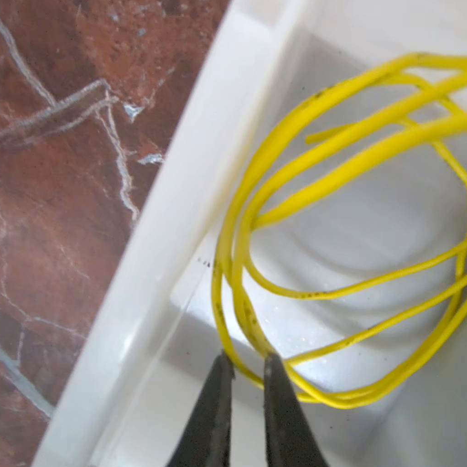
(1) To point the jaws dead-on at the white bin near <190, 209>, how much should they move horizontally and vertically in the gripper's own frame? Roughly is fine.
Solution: left: 1 cm / up: 6 cm
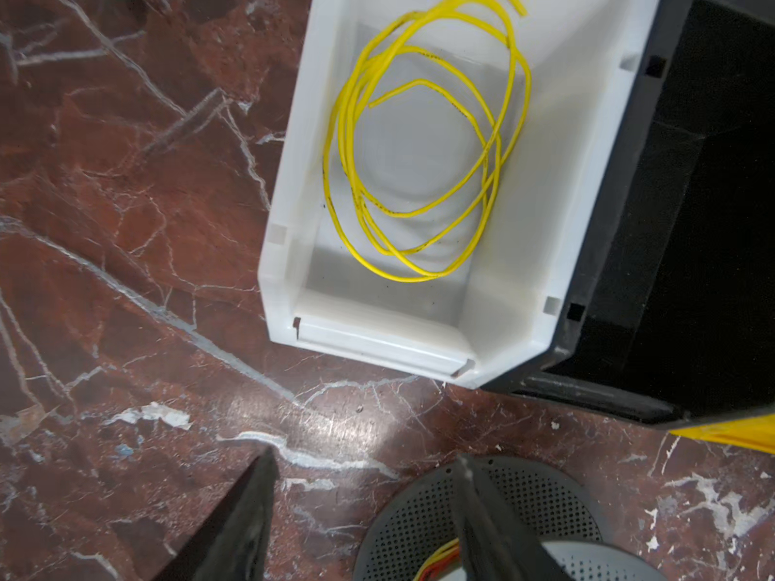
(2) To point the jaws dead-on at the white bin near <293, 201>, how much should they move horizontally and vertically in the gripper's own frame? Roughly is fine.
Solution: left: 3 cm / up: 6 cm
